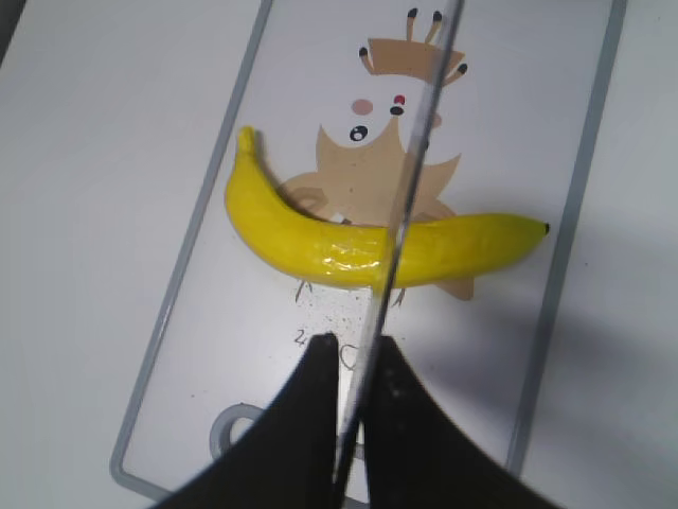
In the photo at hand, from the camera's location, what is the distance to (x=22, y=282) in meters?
0.362

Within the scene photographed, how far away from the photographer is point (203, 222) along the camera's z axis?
335mm

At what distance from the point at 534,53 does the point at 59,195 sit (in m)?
0.327

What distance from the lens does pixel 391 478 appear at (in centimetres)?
8.7

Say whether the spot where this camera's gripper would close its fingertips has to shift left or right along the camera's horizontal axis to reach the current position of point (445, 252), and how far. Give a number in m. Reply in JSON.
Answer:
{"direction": "right", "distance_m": 0.050}

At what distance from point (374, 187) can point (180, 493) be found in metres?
0.263

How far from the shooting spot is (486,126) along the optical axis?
1.016 ft

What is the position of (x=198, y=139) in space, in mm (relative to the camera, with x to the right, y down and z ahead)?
(-97, -67, 352)

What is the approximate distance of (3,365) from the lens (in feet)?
1.164

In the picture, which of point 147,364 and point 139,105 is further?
point 139,105

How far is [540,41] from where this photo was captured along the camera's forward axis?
12.27 inches

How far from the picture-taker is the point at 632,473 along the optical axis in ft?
0.879

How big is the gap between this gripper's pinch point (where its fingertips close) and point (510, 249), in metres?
0.168

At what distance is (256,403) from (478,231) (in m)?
0.163

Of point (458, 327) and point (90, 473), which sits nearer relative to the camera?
point (458, 327)

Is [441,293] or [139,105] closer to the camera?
[441,293]

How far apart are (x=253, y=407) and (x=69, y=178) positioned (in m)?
0.208

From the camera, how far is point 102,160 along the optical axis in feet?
1.200

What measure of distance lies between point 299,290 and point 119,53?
0.729 feet

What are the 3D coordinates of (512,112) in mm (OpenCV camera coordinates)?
(100, -74, 308)

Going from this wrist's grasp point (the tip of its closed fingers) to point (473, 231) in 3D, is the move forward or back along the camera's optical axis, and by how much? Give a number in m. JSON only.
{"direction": "forward", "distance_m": 0.143}

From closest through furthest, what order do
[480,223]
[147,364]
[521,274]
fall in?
1. [480,223]
2. [521,274]
3. [147,364]

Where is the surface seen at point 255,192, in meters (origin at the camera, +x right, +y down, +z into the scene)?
(-0.049, -0.026, 0.297)

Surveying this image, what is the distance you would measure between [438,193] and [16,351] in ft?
0.981

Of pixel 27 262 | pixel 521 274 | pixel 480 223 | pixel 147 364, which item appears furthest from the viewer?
pixel 27 262

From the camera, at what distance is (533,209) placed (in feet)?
0.970

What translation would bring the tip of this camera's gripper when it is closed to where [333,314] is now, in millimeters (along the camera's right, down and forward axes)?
(-8, 12, 187)
